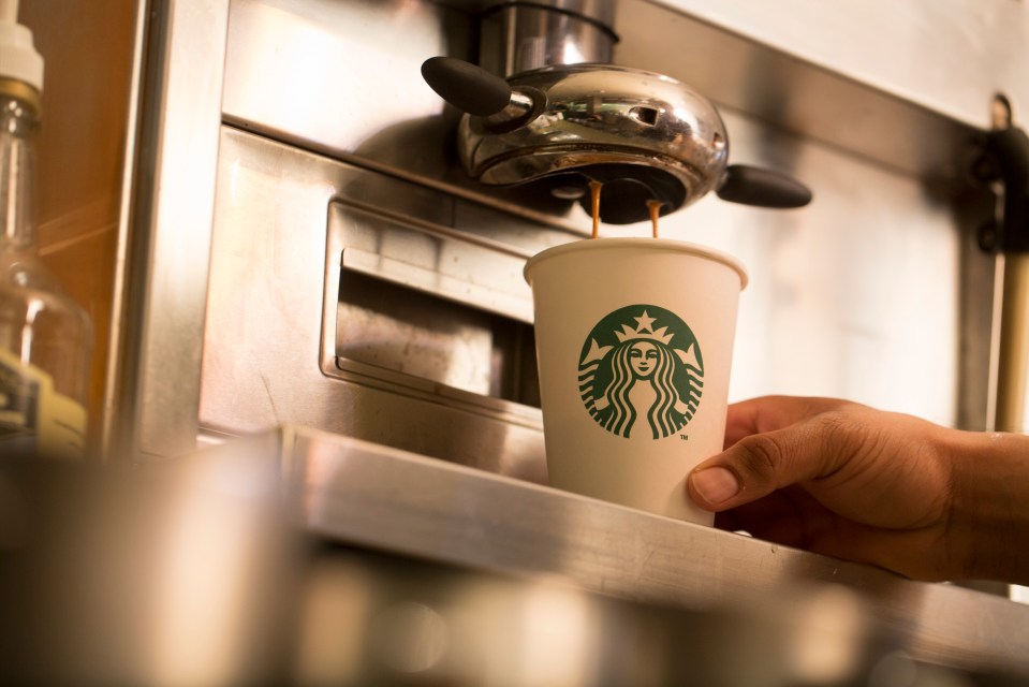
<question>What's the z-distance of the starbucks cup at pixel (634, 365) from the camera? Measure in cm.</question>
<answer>About 80.6 centimeters from the camera.</answer>
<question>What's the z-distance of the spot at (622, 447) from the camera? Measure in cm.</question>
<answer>About 80.7 centimeters from the camera.</answer>
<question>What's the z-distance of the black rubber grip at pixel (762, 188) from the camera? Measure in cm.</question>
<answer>About 96.5 centimeters from the camera.</answer>
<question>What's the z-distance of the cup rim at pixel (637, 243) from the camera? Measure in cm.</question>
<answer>About 81.1 centimeters from the camera.</answer>
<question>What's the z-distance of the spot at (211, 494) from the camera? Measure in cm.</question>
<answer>About 64.4 centimeters from the camera.</answer>
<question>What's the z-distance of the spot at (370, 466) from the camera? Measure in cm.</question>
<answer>About 66.5 centimeters from the camera.</answer>
